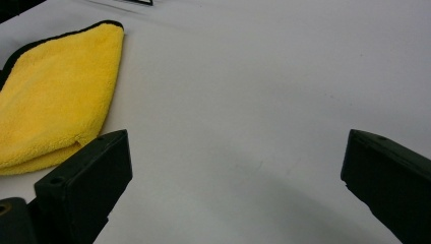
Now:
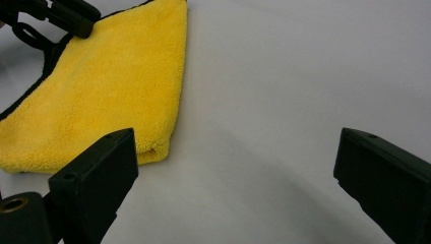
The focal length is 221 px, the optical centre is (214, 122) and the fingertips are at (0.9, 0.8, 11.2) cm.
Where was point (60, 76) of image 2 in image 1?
[6, 97]
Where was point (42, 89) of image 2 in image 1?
out of view
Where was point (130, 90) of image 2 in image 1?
[66, 102]
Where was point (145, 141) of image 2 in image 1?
[69, 135]
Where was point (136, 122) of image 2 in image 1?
[66, 124]
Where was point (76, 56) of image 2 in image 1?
[23, 79]
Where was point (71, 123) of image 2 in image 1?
[11, 132]
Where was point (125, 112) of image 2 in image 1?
[59, 118]
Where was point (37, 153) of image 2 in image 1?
out of view
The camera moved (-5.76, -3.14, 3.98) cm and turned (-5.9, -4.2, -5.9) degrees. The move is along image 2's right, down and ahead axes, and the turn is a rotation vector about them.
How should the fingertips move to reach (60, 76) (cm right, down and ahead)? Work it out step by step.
Same point in image 1: (6, 97)
Lens distortion: small
Without the rotation = (6, 97) rotated by (5.9, 4.2, 5.9) degrees = (35, 56)
Shift in x = 35 - 60 = -25 px
Pixels from centre = 35 - 214 = -179 px
Depth = (focal length * move right - pixels from centre * move ahead) / shift = (221 * (-5.76) - (-179) * 3.98) / (-25) = (-1272.96 - (-712.42)) / (-25) = -560.54 / (-25) = 22.4 cm
Right of the camera: about -15.8 cm
Down from the camera: about -4.7 cm
From the fingertips = (right, down, depth) - fingertips = (-15.8, -4.7, 22.4) - (0.9, 0.8, 11.2) = (-16.7, -5.5, 11.2) cm
Between the fingers? no
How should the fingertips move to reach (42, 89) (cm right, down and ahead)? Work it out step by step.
Same point in image 1: out of view, so can't triangulate
Estimated depth: about 20.5 cm
Right of the camera: about -16.2 cm
Down from the camera: about -3.1 cm
From the fingertips = (right, down, depth) - fingertips = (-16.2, -3.1, 20.5) - (0.9, 0.8, 11.2) = (-17.1, -3.9, 9.3) cm
Between the fingers? no
